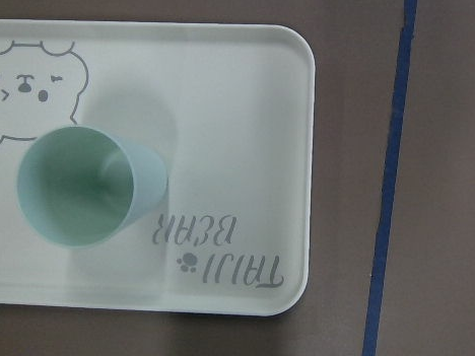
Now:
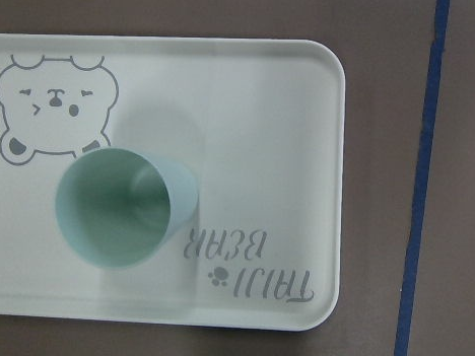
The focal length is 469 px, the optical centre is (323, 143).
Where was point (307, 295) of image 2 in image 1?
[276, 281]
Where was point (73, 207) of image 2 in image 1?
[37, 187]
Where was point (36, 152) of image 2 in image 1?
[4, 138]
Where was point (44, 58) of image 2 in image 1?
[13, 43]
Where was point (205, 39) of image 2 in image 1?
[176, 24]
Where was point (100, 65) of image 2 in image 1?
[71, 50]
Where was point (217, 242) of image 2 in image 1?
[186, 228]
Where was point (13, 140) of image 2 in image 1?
out of view
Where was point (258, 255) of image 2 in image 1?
[227, 240]
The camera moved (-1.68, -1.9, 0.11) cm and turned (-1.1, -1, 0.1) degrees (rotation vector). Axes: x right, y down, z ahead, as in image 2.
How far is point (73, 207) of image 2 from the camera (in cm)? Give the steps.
In image 1: (37, 187)
Lens distortion: small
Corrected for the turn = (37, 187) rotated by (1.1, 1, -0.1) degrees = (49, 178)
Shift in y = 178 − 207 = -29 px
Pixels from centre = 178 − 143 = 35 px
Depth = (focal length × move down − pixels from centre × move ahead) ÷ shift = (469 × (-1.9) − 35 × 0.11) ÷ (-29) = (-891.1 − 3.85) ÷ (-29) = -894.95 ÷ (-29) = 30.9 cm
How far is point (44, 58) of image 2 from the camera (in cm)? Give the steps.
In image 1: (13, 43)
Lens distortion: small
Corrected for the turn = (13, 43) rotated by (1.1, 1, -0.1) degrees = (23, 35)
Shift in y = 35 − 58 = -23 px
Pixels from centre = 35 − 143 = -108 px
Depth = (focal length × move down − pixels from centre × move ahead) ÷ shift = (469 × (-1.9) − (-108) × 0.11) ÷ (-23) = (-891.1 − (-11.88)) ÷ (-23) = -879.22 ÷ (-23) = 38.2 cm
